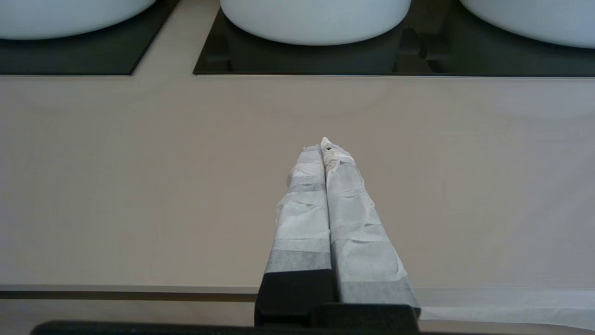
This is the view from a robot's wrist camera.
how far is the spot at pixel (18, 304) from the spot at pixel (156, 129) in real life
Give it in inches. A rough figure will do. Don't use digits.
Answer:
Seven inches.
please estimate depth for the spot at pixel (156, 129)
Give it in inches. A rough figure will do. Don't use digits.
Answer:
Thirteen inches.
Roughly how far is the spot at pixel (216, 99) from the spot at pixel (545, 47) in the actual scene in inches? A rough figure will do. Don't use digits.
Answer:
Eighteen inches.
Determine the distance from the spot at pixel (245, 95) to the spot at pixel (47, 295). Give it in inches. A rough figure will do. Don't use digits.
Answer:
Ten inches.
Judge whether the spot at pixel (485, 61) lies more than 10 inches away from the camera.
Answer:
Yes.
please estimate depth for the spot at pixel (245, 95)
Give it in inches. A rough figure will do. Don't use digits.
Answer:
Fourteen inches.
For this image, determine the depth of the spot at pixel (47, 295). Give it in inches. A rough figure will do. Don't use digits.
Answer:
Nine inches.
